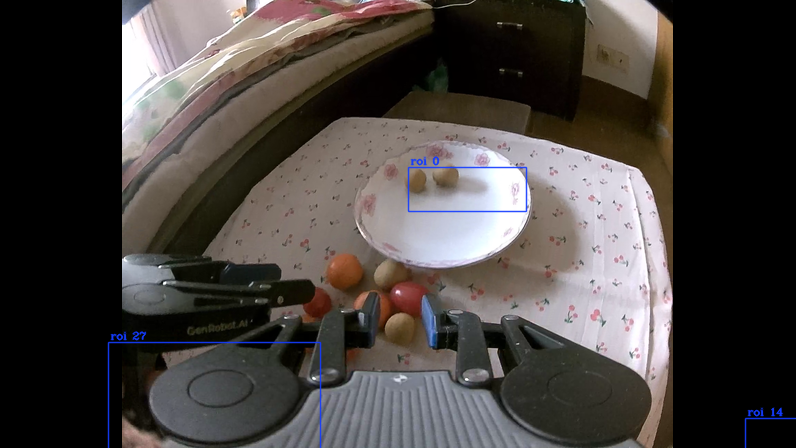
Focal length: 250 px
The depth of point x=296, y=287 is 7 inches.
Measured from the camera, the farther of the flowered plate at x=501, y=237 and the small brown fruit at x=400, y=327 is the flowered plate.
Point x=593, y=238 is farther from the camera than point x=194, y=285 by 4 inches.
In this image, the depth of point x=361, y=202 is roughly 11 inches.
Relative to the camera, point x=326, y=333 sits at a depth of 3 inches.
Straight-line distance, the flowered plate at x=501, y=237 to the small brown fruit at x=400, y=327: 5 inches.
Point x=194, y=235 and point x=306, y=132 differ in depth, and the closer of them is point x=194, y=235.
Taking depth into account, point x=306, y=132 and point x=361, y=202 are 11 inches apart.
